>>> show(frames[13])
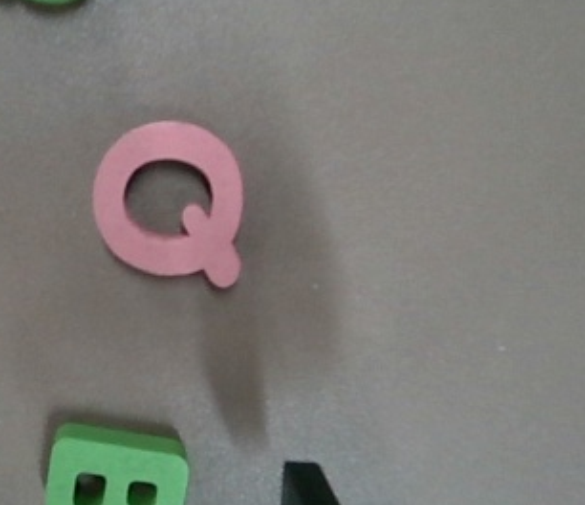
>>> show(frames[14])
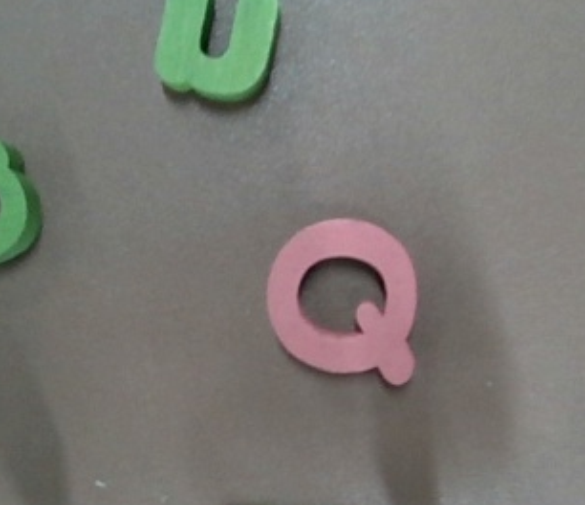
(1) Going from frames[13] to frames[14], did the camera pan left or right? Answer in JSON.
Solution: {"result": "left"}
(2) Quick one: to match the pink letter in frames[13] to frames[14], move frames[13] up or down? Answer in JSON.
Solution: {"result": "down"}
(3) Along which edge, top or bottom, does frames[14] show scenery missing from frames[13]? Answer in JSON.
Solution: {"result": "top"}
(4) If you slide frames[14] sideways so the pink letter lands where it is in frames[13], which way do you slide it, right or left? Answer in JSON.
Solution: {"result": "left"}
